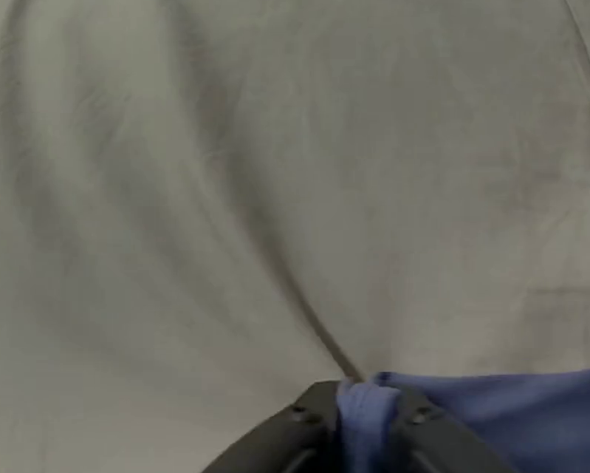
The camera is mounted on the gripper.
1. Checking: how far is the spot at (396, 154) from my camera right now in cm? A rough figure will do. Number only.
13
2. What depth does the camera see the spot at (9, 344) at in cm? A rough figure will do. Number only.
13
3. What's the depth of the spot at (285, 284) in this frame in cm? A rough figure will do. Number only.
12
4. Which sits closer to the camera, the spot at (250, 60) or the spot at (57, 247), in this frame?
spot at (57, 247)
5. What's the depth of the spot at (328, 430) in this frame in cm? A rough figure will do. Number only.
8
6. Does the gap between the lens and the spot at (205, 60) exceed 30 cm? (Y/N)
N
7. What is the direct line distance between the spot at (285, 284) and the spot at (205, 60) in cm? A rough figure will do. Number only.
11
